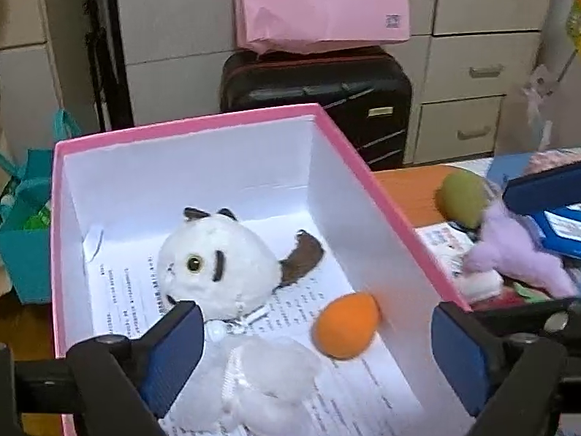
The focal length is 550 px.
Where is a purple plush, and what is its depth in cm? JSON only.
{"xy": [506, 246], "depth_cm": 40.8}
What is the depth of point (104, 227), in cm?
42.0
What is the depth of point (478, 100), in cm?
139.4
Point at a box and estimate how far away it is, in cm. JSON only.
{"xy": [283, 167], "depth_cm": 44.6}
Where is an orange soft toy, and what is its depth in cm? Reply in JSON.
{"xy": [343, 328], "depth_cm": 35.0}
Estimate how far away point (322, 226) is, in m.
0.454
